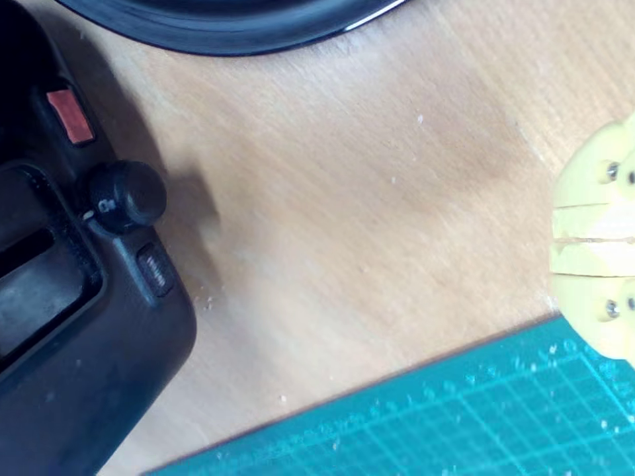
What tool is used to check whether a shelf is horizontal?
A spirit level.
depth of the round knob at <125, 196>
228 millimetres
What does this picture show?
It shows a wooden tabletop with a black toaster-like appliance, a glossy black round dish, a green cutting mat and a pale yellow gripper at the edge.
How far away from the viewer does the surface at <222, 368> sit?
364 millimetres
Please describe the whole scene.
A light wooden table is seen from above, with a black appliance that looks like a toaster on the left and the rim of a shiny black dish at the top. A green cutting mat with grid lines lies along the bottom. A pale yellow gripper comes in from the right side.
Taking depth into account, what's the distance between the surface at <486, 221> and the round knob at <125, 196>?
176 millimetres
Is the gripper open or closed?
It looks closed.
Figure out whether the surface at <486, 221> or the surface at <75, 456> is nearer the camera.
The surface at <75, 456>
